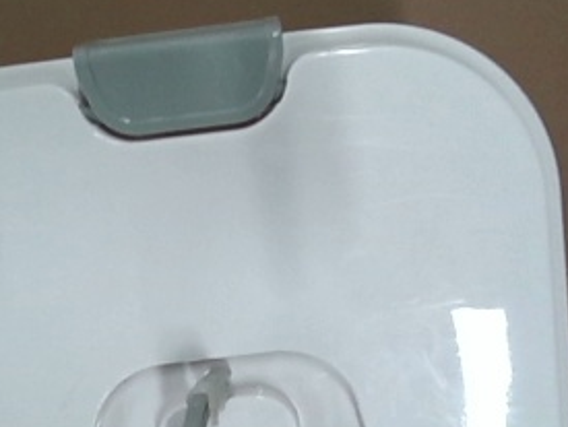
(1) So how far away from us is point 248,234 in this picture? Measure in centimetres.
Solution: 26
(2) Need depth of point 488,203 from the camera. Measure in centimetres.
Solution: 26
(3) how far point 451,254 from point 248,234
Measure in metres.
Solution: 0.07
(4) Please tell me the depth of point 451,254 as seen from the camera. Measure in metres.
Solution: 0.26
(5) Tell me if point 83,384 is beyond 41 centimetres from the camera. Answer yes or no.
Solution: No.
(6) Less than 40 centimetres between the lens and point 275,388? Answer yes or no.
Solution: Yes.
